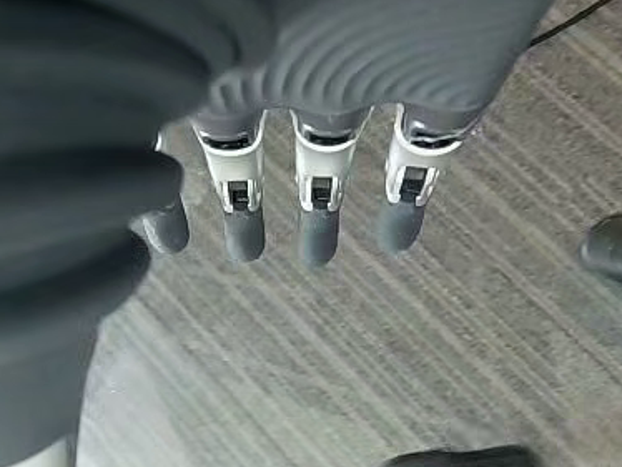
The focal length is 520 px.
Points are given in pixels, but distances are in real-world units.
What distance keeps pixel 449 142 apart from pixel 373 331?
570 mm

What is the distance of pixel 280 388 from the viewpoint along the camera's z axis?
2.624ft

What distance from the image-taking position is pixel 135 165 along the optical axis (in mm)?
62

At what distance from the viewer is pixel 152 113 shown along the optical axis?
0.064 m

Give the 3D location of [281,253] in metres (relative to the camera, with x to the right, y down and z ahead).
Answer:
(-0.043, 0.030, 0.753)

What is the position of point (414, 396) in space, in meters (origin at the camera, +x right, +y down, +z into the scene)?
(0.140, 0.220, 0.696)

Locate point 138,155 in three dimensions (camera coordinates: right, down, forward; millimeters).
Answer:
(-21, -9, 63)

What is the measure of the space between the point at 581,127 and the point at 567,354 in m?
0.245

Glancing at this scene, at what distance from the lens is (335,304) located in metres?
0.727

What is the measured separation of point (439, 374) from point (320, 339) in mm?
172

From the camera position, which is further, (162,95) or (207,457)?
(207,457)

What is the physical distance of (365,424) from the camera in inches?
29.05

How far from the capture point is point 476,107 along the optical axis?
12.4cm

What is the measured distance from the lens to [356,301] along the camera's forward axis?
71.0 centimetres

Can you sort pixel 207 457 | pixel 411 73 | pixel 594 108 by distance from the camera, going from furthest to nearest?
pixel 207 457 > pixel 594 108 > pixel 411 73

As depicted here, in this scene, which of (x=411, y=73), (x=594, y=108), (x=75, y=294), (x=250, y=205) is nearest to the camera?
(x=75, y=294)

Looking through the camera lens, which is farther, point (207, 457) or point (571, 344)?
point (207, 457)

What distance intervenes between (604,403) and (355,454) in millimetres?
335

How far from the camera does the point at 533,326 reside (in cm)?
61.9

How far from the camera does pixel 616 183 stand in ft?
1.902

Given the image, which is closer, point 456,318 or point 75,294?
point 75,294
